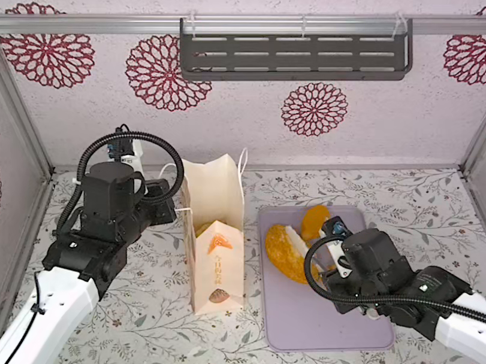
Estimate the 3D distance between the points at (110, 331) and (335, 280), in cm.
49.8
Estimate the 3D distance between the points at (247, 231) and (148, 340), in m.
0.353
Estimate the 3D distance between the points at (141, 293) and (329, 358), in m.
0.427
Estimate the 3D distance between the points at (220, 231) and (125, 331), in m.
0.326
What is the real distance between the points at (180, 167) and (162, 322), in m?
0.466
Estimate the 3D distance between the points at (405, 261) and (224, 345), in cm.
45.5
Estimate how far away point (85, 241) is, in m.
0.556
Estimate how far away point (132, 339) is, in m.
0.928
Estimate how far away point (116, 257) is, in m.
0.563
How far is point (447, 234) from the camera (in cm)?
109.9
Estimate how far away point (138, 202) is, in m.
0.649
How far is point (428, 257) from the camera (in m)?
1.056
